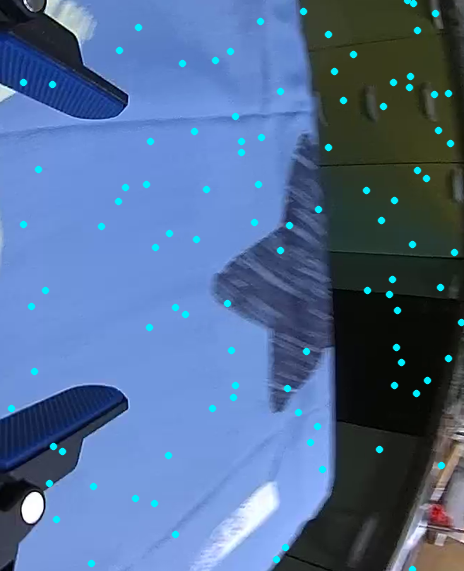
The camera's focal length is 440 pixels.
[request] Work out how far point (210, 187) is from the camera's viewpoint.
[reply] 265 mm
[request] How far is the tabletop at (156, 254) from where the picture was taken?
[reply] 236 mm
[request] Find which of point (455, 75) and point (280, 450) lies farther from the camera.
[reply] point (455, 75)
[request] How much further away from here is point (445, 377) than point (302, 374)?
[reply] 718 mm
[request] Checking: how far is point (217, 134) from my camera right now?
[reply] 263 mm
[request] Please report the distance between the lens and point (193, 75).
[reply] 238 mm
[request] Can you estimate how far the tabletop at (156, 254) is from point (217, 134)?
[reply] 89 mm
